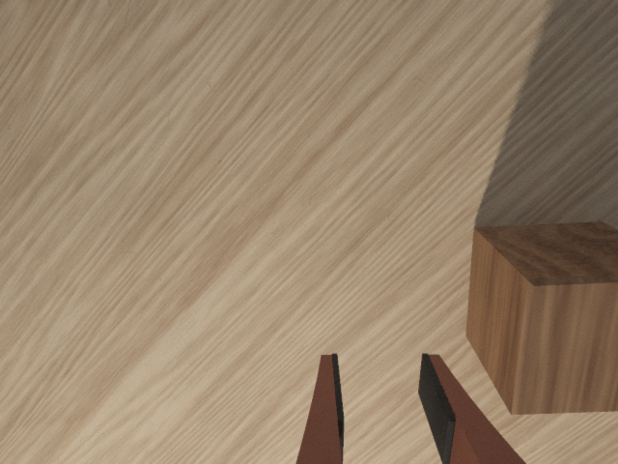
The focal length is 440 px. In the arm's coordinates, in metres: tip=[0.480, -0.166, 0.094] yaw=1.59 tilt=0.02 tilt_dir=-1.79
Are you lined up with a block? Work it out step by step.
Block: at (547, 315)
Where the gripper would land: (356, 266)
Error right in the image ≈ 0.055 m
Error up in the image ≈ 0.007 m, after correcting for the viewing angle (in raw pixels, the point is below the landing spot)
Image right, in the arm's axes = (cos(yaw), sin(yaw)) = (cos(1.59), sin(1.59)) = (-0.019, 1.000)
Image up, in the arm's axes = (-sin(yaw), cos(yaw)) = (-1.000, -0.019)
Move = error right · image right + error up · image up = 0.055 · (-0.019, 1.000) + 0.007 · (-1.000, -0.019) = (-0.008, 0.055) m
Goal = tip + move = (0.480, -0.166) + (-0.008, 0.055) = (0.472, -0.111) m
Distance to move = √((-0.008)² + 0.055²) = 0.056 m
Lined up (within 0.02 m)? 0.056 ≥ 0.02, so no
